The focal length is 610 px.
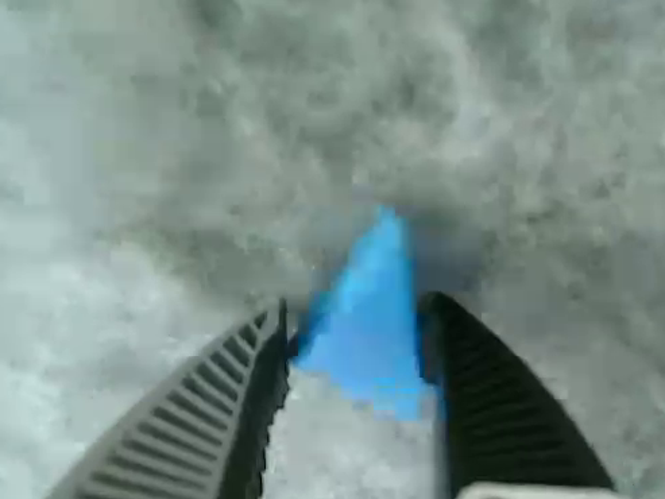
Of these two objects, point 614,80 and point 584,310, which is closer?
point 614,80

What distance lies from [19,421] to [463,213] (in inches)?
3.74

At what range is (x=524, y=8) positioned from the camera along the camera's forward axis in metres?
0.086

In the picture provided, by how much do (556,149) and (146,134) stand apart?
64mm

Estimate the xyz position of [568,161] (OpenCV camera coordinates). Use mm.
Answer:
(38, -14, 97)

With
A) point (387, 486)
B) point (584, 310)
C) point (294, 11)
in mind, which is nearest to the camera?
point (294, 11)

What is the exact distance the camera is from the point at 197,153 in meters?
0.096

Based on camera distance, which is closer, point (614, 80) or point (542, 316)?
point (614, 80)

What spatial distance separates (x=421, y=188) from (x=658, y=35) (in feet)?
0.132

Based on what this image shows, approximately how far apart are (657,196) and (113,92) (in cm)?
8.8

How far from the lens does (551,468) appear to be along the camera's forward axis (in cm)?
8.1

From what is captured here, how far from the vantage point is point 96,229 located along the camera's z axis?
0.335 feet

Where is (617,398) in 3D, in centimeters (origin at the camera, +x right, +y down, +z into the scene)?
(5.7, 3.0, 12.3)

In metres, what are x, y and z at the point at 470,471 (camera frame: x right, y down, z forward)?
(0.018, 0.029, 0.081)

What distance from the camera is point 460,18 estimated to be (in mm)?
86

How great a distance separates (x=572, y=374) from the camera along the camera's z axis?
120mm

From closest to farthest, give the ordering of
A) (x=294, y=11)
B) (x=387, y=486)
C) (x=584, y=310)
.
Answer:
(x=294, y=11)
(x=584, y=310)
(x=387, y=486)

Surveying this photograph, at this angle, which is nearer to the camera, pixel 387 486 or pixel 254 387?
pixel 254 387

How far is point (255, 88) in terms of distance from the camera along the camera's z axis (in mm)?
91

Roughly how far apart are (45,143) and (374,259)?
0.054 meters

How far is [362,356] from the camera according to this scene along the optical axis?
0.110 meters

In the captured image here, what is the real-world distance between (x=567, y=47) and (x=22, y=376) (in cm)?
11.1

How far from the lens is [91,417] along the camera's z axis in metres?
0.123
